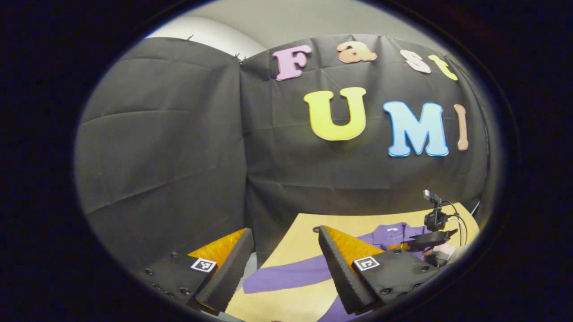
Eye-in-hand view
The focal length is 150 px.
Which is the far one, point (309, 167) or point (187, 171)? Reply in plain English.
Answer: That would be point (309, 167).
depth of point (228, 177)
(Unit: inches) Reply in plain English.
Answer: Maybe 36.6 inches.
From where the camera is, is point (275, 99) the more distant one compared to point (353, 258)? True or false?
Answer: True.
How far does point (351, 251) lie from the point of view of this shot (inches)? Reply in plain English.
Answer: The depth is 3.3 inches.
